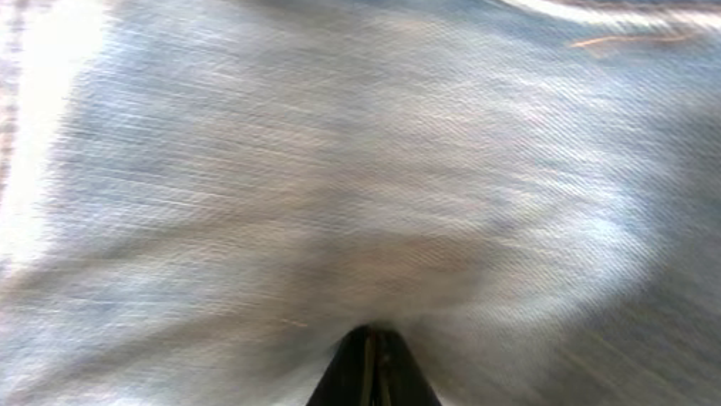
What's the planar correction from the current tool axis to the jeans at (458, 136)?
Move the gripper 0.7 in to the right and 1.6 in up.
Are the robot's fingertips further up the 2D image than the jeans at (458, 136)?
No.
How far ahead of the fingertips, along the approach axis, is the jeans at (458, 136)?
Something like 0.7 in.
